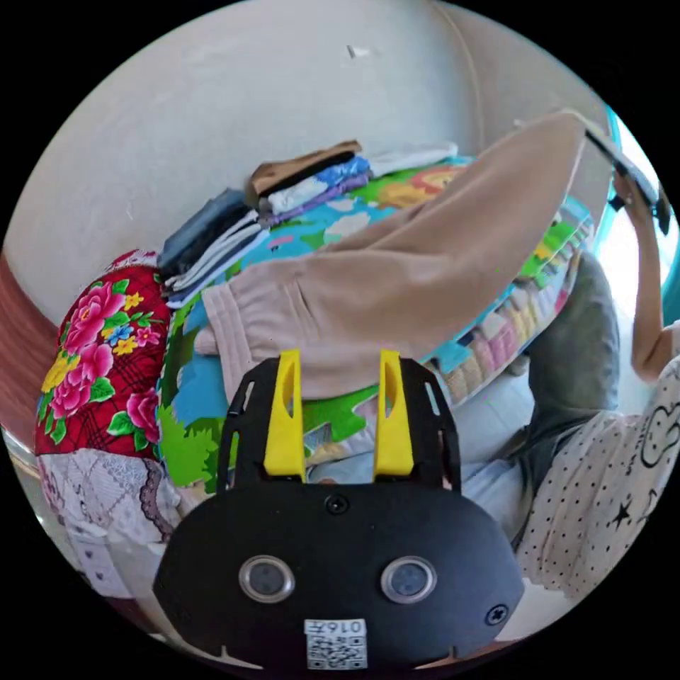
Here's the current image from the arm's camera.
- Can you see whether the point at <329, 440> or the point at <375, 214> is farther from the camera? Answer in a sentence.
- The point at <375, 214> is the more distant one.
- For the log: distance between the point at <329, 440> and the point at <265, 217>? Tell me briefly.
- 28.2 inches
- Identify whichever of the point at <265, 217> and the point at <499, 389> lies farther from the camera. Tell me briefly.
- Farther: the point at <499, 389>
